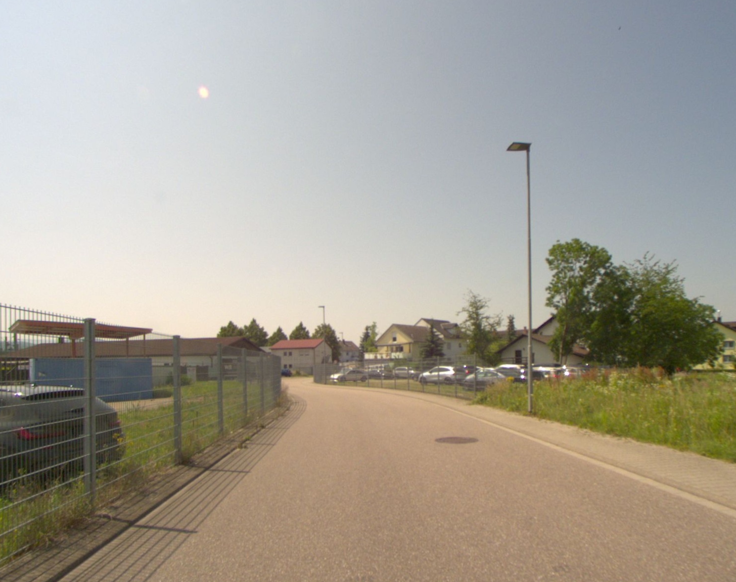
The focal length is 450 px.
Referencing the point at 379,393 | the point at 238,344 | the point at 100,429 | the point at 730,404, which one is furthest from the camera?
the point at 238,344

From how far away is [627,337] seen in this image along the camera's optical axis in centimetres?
4964

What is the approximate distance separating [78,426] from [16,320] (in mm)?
27845

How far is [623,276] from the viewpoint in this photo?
1969 inches

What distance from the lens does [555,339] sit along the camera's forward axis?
2174 inches

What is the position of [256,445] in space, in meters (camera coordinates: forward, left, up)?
(9.66, 2.48, -3.43)

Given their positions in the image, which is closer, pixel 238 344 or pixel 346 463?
pixel 346 463

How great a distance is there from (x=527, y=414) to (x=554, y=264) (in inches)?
1723

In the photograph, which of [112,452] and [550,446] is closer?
[112,452]

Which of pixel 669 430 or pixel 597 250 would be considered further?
pixel 597 250

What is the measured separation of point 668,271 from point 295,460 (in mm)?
53173

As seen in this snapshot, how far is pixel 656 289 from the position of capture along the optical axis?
47929 mm

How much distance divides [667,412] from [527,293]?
5285mm

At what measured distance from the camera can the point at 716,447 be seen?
6.46m

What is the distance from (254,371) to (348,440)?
466cm

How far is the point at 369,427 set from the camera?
472 inches

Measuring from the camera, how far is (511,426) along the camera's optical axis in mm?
11069

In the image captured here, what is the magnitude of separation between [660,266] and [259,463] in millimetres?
54880

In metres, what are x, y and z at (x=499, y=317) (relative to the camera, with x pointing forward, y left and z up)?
(62.44, -18.40, -3.84)

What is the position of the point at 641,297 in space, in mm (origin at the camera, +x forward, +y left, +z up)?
(49424, -30065, -788)

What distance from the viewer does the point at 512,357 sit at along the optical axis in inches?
2534

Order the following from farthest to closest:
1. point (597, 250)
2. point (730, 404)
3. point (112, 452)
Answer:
point (597, 250)
point (730, 404)
point (112, 452)

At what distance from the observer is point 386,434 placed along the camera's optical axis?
1057cm
